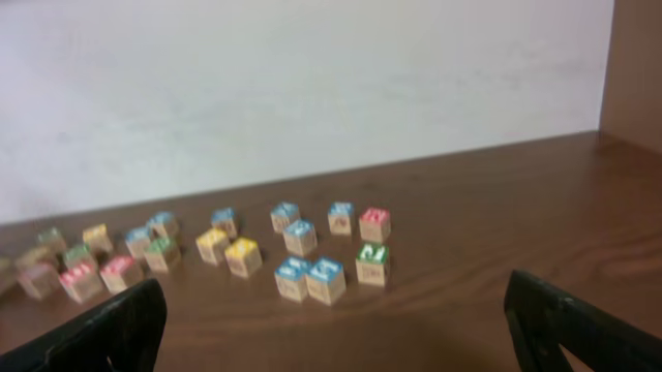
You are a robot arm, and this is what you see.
(1) From the camera's view, to which side is the gripper displaced from the green block at x=373, y=253, left or right? Answer in JSON.
Solution: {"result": "left"}
(2) If a vertical line swept across the image from left to right, which would it hit last: the yellow-topped cube at x=242, y=256 or the green block at x=373, y=253? Answer in JSON.
Solution: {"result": "the green block"}
(3) If a zoomed-in crop is centered on the yellow-topped cube at x=242, y=256 and I want it on the red-lettered wooden cube at x=375, y=218 instead, which way do I slide the crop, right or left? Answer in JSON.
Solution: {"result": "right"}
(4) After a vertical cut through the gripper's center, which piece, left or right, should I keep to hold on to the red-lettered wooden cube at x=375, y=218? Answer in JSON.
Solution: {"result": "right"}
